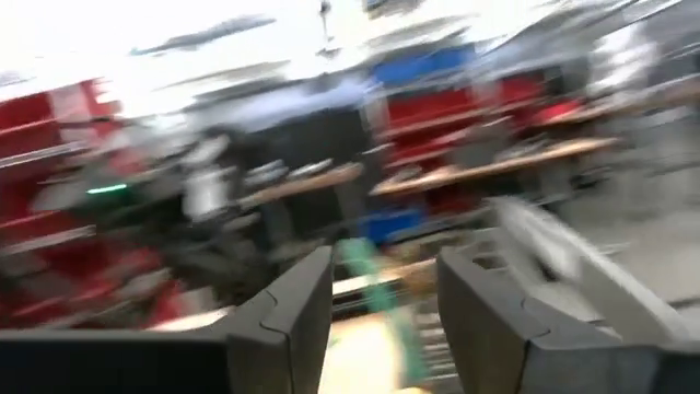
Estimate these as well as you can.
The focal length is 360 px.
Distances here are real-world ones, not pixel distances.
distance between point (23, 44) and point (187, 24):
112.2 centimetres
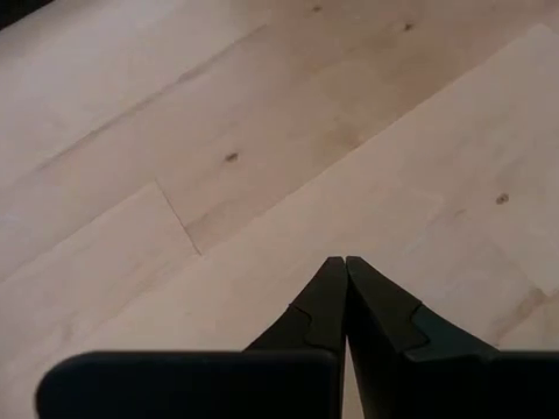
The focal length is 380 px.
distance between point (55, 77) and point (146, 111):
6.8 centimetres
